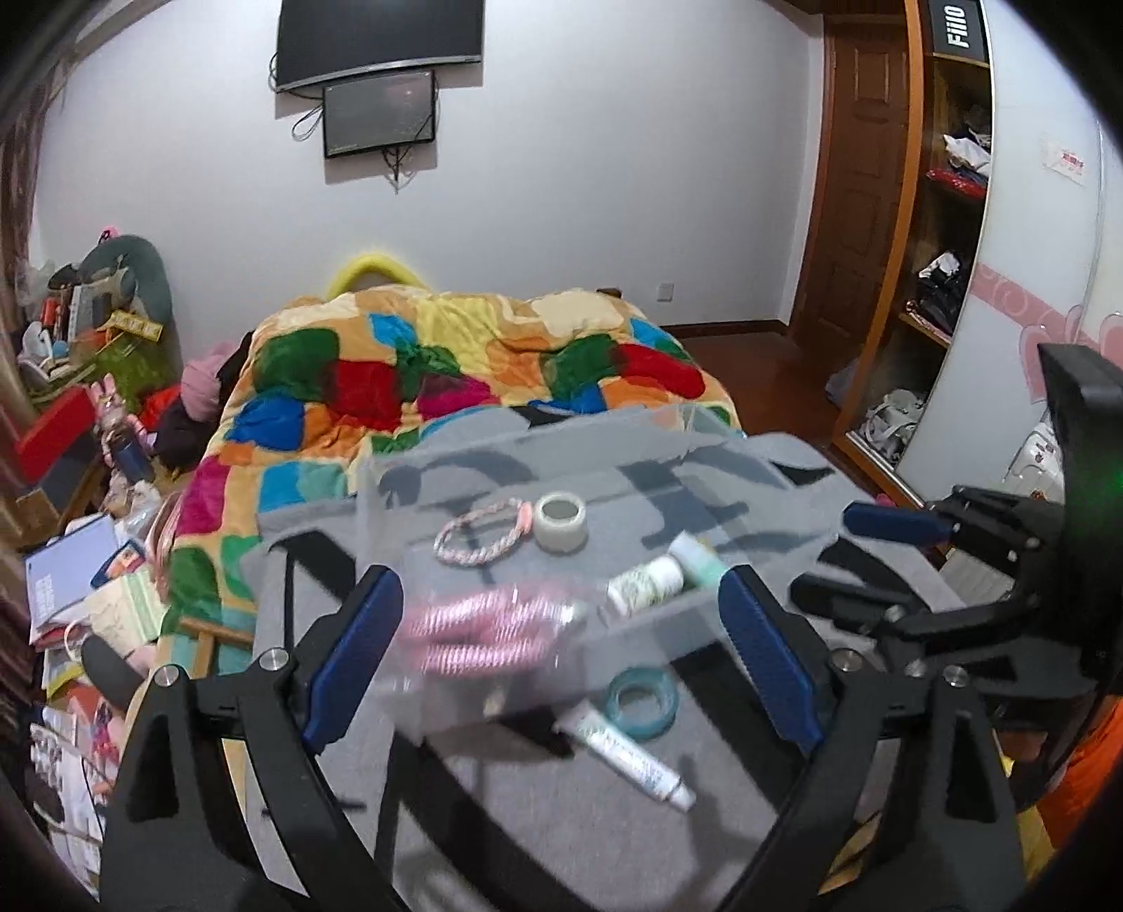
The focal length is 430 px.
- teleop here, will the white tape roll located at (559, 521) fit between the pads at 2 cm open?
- no
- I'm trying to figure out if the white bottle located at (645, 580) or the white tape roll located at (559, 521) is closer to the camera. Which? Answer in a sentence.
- Weighing the white bottle located at (645, 580) against the white tape roll located at (559, 521) for camera distance, the nearer is the white bottle.
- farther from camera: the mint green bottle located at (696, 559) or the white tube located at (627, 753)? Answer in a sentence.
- Comparing the mint green bottle located at (696, 559) with the white tube located at (627, 753), the object at greater depth is the mint green bottle.
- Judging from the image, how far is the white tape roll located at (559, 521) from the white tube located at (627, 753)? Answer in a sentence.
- In the real scene, the white tape roll located at (559, 521) and the white tube located at (627, 753) are separated by 17.0 cm, point to point.
